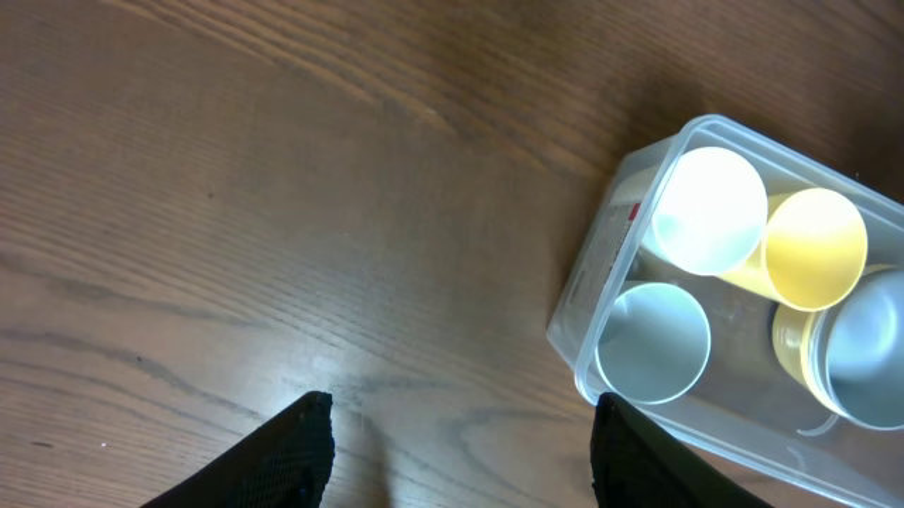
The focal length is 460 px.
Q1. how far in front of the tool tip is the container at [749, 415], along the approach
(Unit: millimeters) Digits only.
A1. 224

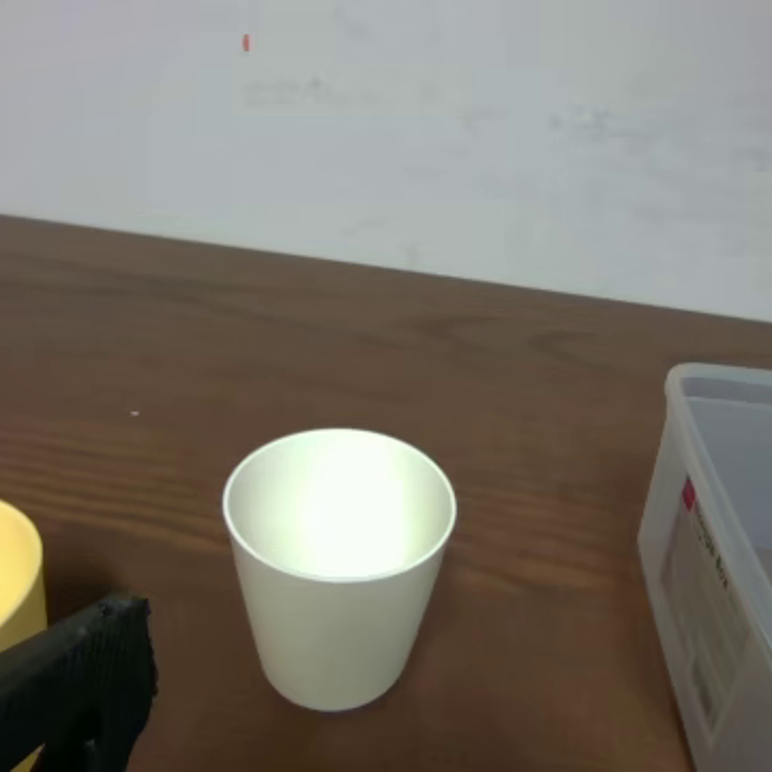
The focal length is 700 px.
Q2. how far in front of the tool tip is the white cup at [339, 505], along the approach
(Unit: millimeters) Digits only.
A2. 155

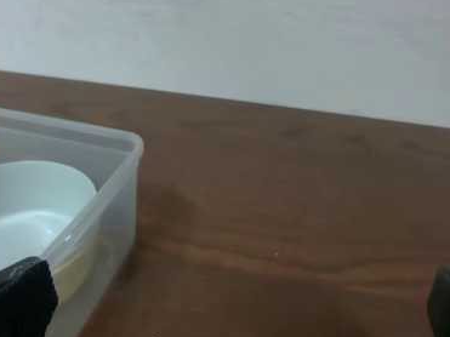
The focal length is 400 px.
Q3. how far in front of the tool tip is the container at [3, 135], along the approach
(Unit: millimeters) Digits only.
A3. 225

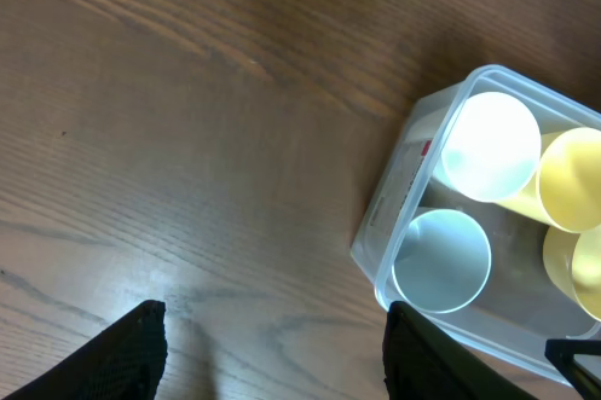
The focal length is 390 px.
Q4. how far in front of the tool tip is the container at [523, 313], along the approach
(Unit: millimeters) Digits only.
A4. 224

